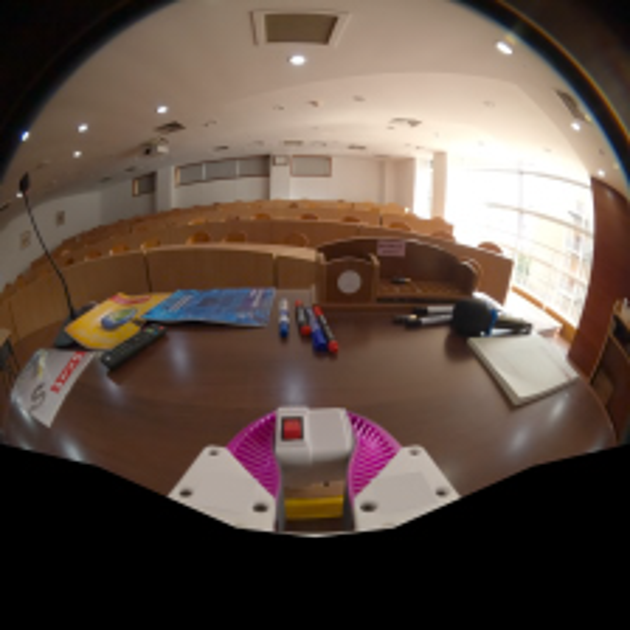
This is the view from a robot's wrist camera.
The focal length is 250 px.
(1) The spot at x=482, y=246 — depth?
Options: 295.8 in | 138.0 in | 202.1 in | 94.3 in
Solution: 94.3 in
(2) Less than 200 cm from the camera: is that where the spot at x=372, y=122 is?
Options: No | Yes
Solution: No
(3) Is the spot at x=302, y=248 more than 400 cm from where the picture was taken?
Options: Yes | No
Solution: No
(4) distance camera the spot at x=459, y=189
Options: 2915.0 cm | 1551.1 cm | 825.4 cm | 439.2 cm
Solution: 439.2 cm
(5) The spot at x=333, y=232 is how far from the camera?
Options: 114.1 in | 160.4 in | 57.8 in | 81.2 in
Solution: 114.1 in
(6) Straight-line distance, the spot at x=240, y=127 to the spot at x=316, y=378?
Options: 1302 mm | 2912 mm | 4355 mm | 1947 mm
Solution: 4355 mm
